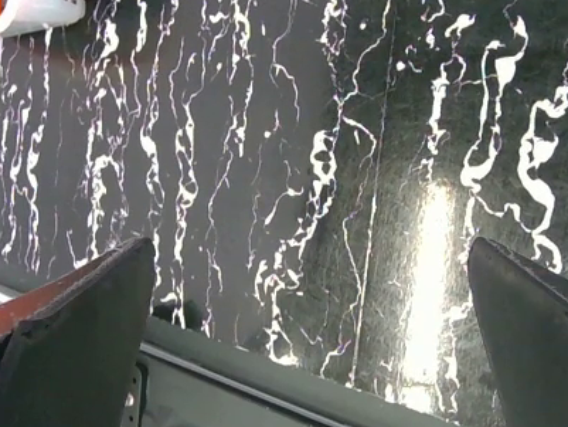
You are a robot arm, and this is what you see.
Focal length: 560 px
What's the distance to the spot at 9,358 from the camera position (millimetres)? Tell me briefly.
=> From the viewpoint of this photo, the spot at 9,358 is 84 millimetres away.
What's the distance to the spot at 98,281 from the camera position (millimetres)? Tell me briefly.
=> From the viewpoint of this photo, the spot at 98,281 is 117 millimetres away.
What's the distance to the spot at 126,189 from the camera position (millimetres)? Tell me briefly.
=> From the viewpoint of this photo, the spot at 126,189 is 610 millimetres away.
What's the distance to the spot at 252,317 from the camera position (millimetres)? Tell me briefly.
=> From the viewpoint of this photo, the spot at 252,317 is 509 millimetres away.
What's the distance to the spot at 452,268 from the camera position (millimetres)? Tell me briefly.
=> From the viewpoint of this photo, the spot at 452,268 is 397 millimetres away.
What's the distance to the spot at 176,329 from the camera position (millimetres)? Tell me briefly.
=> From the viewpoint of this photo, the spot at 176,329 is 570 millimetres away.
